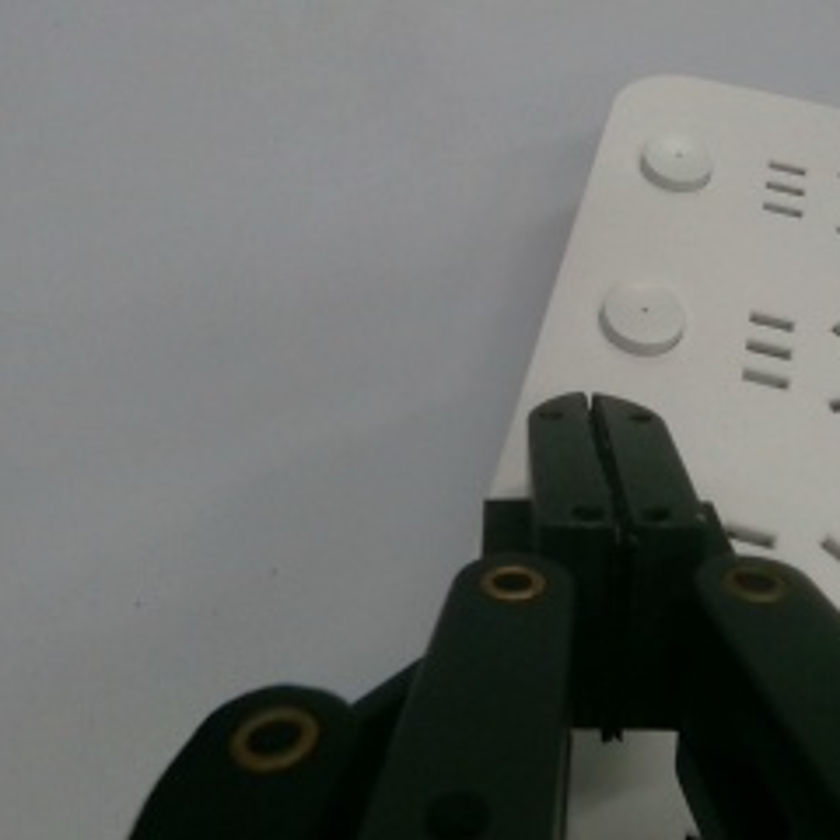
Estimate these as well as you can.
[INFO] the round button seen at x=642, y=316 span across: 0.6 inches.
